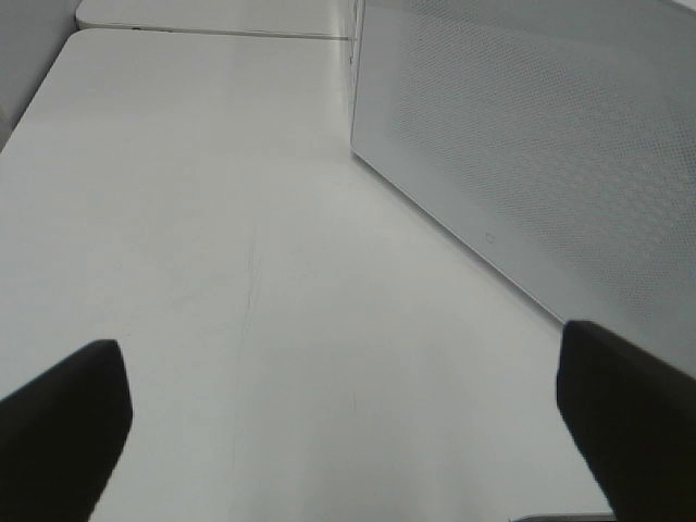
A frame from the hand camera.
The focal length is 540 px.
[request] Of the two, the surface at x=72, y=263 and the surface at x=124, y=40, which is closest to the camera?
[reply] The surface at x=72, y=263 is in front.
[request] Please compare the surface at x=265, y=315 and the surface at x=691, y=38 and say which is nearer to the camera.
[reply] I'd say the surface at x=691, y=38.
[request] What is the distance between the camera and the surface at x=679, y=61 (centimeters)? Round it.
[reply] 27 centimetres or so.
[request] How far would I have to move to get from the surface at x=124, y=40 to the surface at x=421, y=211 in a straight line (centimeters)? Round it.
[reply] My estimate is 43 centimetres.
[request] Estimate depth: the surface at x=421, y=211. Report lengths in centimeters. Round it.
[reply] That's 50 centimetres.
